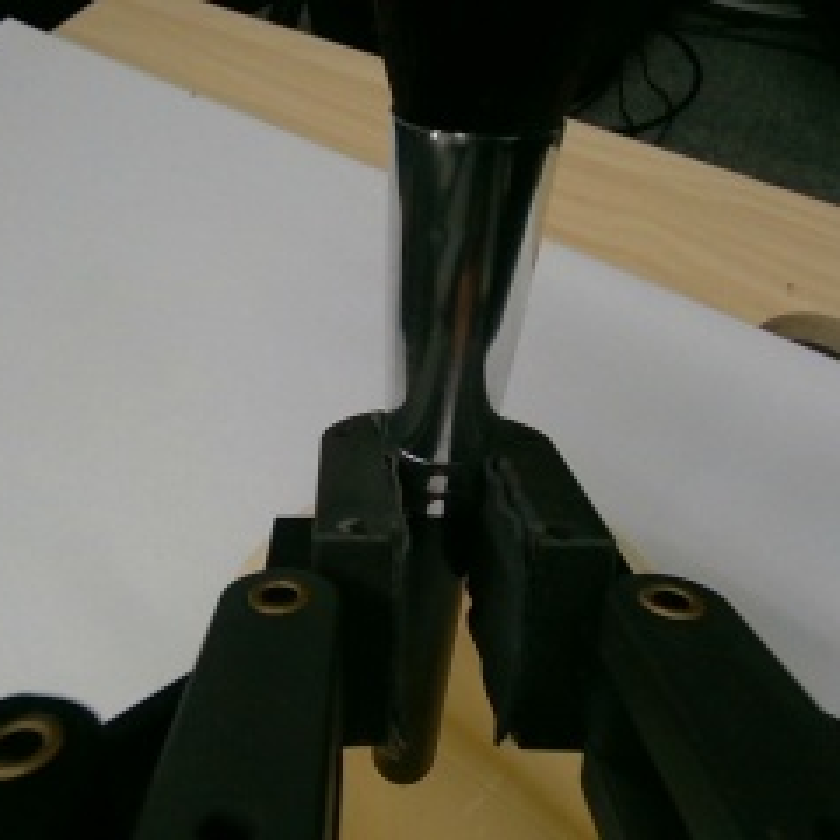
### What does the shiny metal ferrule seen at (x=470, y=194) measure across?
1.3 centimetres

